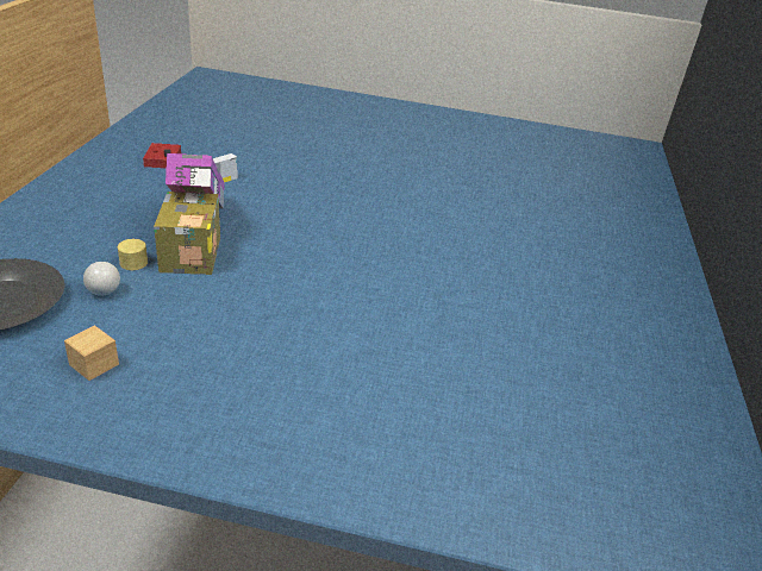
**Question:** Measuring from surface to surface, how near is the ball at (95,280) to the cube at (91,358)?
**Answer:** 92mm.

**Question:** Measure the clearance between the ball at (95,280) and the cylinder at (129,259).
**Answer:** 33mm.

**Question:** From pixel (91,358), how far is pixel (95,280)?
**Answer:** 143mm.

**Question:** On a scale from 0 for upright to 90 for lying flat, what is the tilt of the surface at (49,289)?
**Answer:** 71°.

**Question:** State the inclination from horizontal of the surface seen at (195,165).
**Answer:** 50°.

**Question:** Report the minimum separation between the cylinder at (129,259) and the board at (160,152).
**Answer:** 272mm.

